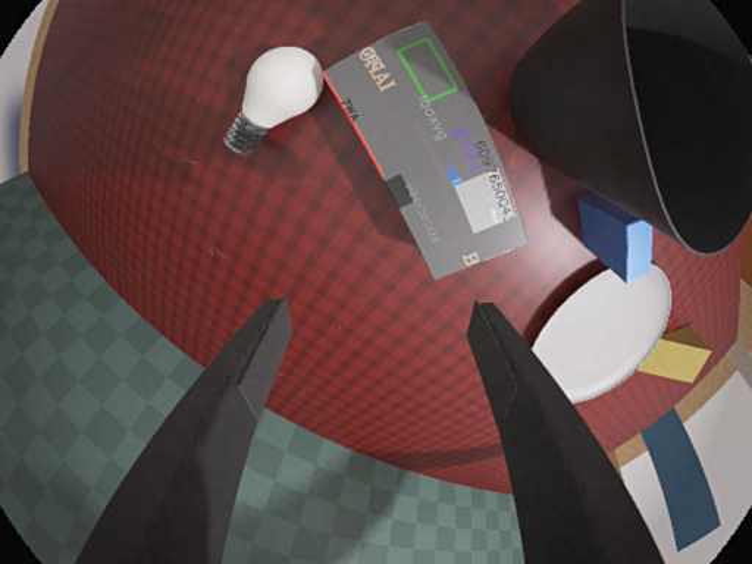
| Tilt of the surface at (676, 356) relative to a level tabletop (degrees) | 31 degrees |
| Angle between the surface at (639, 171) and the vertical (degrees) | 0 degrees |
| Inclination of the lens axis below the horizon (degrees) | 59 degrees |
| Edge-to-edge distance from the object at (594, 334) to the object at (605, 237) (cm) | 2.3 cm |
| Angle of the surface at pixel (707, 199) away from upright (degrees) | 1 degree |
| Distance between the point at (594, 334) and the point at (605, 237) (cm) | 13.7 cm |
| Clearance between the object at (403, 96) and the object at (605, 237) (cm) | 6.6 cm |
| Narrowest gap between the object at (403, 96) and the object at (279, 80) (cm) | 0.6 cm |
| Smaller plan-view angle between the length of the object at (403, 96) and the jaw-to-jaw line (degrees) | 61 degrees |
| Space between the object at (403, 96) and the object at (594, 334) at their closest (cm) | 9.0 cm |
